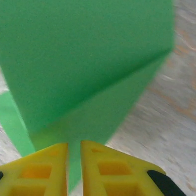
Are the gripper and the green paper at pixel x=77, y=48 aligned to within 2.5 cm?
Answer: No
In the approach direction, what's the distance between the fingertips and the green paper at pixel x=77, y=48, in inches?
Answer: 0.5
